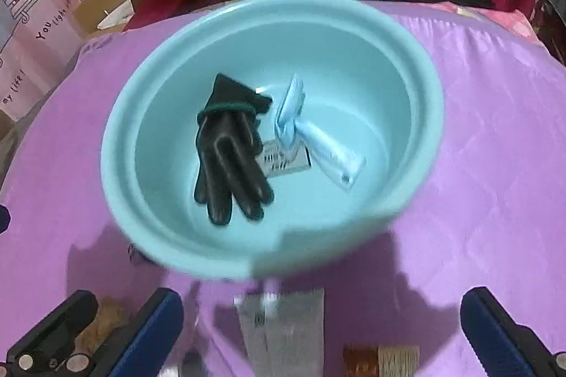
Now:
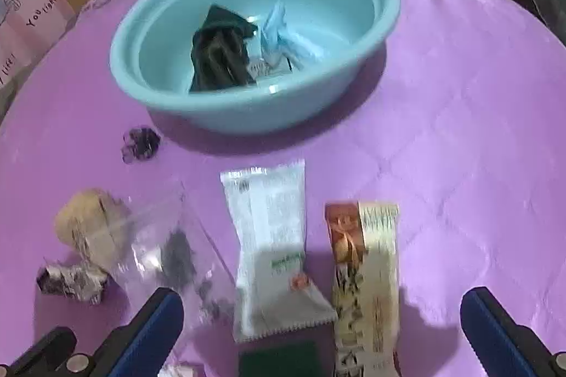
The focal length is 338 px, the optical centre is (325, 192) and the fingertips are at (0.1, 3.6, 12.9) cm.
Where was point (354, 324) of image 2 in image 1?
out of view
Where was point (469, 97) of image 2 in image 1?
[507, 210]
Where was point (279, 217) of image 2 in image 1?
[296, 358]
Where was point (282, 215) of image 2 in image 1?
[299, 356]
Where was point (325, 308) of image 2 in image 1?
out of view
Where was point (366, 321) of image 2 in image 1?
out of view
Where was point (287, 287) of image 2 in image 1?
out of view
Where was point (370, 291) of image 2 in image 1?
out of view
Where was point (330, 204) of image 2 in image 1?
[349, 349]
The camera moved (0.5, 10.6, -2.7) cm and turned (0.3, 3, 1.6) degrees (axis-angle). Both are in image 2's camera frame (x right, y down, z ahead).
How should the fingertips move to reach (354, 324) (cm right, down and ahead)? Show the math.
Same point in image 1: out of view, so can't triangulate
Depth by eye: about 21.5 cm
Right of the camera: about 2.0 cm
Down from the camera: about 8.9 cm
Offset = (right, down, depth) - fingertips = (2.0, 8.9, 21.5) - (0.1, 3.6, 12.9) = (1.9, 5.3, 8.6) cm
Would closing now pinch that exact spot? no
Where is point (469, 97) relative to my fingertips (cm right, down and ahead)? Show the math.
Same point in image 1: (507, 210)
Lens distortion: too large to triangulate
Depth by eye: about 30.7 cm
Right of the camera: about 14.4 cm
Down from the camera: about -9.5 cm
Offset = (right, down, depth) - fingertips = (14.4, -9.5, 30.7) - (0.1, 3.6, 12.9) = (14.3, -13.1, 17.8) cm
Would closing now pinch that exact spot? no
